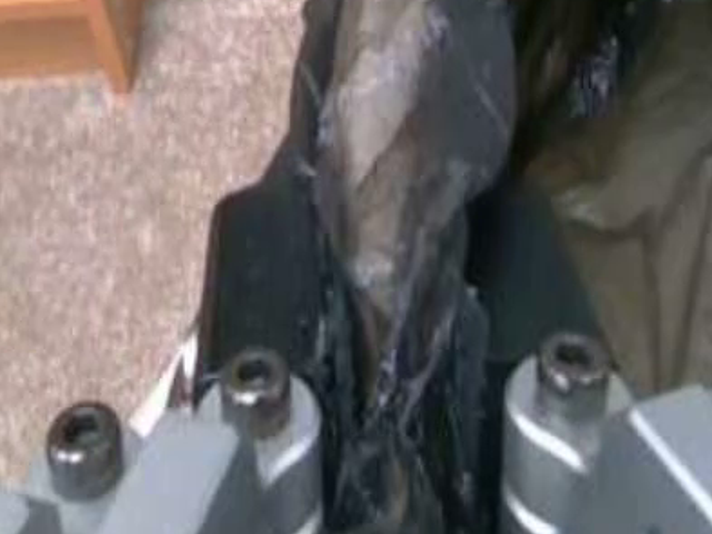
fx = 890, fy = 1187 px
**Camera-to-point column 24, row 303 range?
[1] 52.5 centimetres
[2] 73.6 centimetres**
[1]

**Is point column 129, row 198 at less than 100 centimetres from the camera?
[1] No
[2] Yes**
[2]

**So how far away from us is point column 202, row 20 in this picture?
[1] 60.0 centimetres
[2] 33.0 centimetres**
[1]

